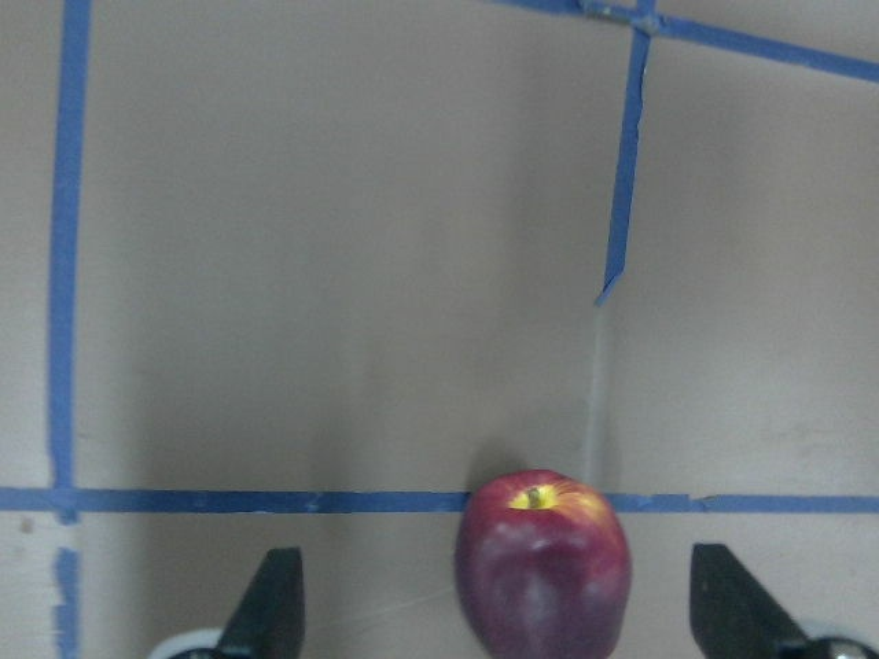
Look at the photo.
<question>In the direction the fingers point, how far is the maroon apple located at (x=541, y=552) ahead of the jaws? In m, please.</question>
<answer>Around 0.089 metres.</answer>
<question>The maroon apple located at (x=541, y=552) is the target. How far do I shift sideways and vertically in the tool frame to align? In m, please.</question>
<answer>Right 0.026 metres, down 0.041 metres.</answer>
